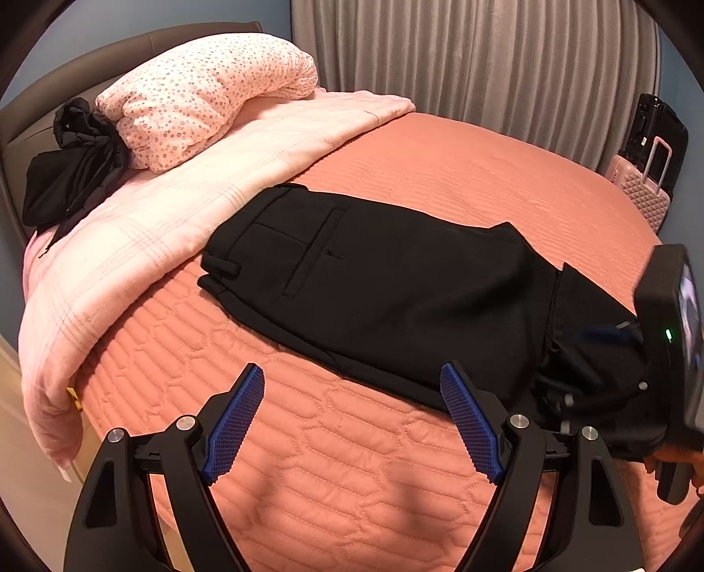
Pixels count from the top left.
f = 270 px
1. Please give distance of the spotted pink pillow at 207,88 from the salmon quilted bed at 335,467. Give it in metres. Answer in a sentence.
Going straight from the spotted pink pillow at 207,88 to the salmon quilted bed at 335,467 covers 0.754 metres.
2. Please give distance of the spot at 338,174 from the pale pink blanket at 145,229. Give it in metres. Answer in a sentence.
Going straight from the spot at 338,174 to the pale pink blanket at 145,229 covers 0.350 metres.
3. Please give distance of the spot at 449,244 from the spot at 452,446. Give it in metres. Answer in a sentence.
Going straight from the spot at 449,244 to the spot at 452,446 covers 0.218 metres.
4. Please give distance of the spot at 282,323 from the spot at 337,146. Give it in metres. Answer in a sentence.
Going straight from the spot at 282,323 to the spot at 337,146 covers 0.505 metres.
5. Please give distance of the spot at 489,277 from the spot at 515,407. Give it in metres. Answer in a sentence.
Going straight from the spot at 489,277 to the spot at 515,407 covers 0.135 metres.
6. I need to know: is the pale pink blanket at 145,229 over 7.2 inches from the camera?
yep
